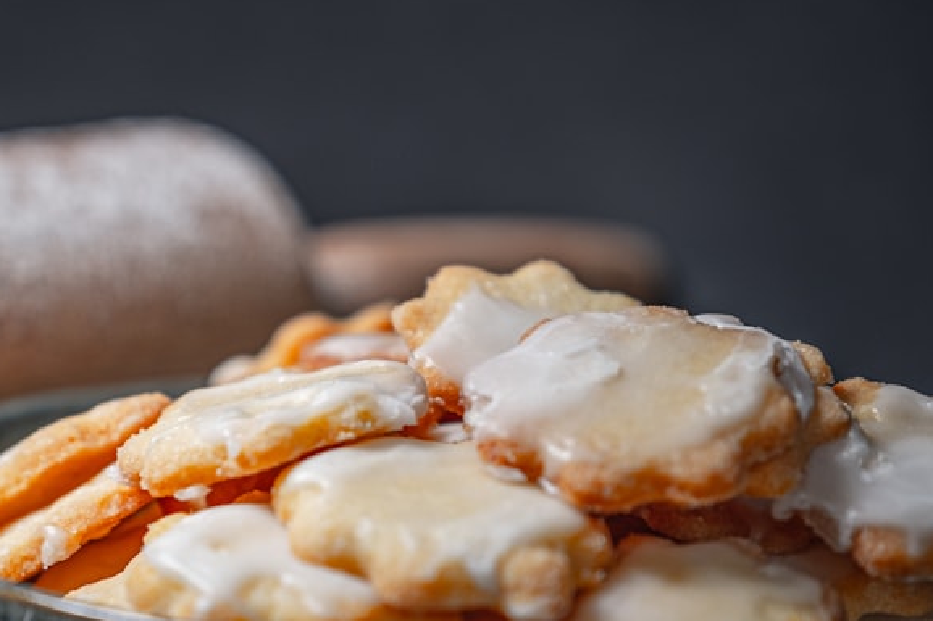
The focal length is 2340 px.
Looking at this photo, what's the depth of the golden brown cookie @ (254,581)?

around 0.315 meters

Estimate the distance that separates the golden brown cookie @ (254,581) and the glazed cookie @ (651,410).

around 0.059 meters

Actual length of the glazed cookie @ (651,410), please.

around 0.051 meters

